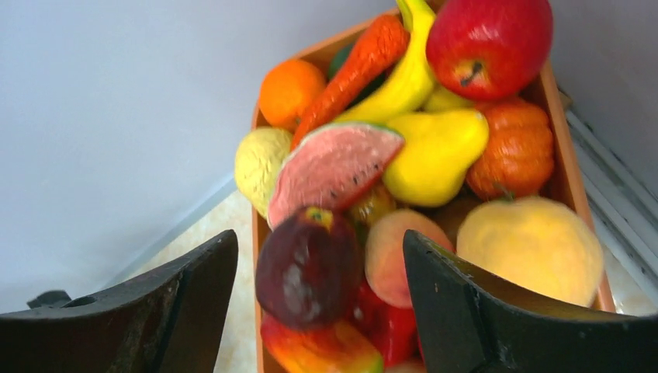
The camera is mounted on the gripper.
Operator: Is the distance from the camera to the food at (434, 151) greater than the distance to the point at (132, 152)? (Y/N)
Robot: N.
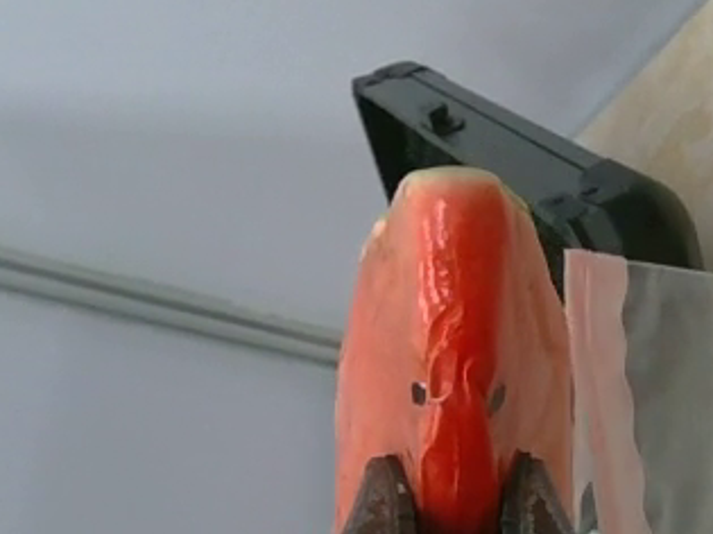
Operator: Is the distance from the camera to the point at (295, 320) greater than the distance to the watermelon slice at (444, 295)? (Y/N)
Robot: Y.
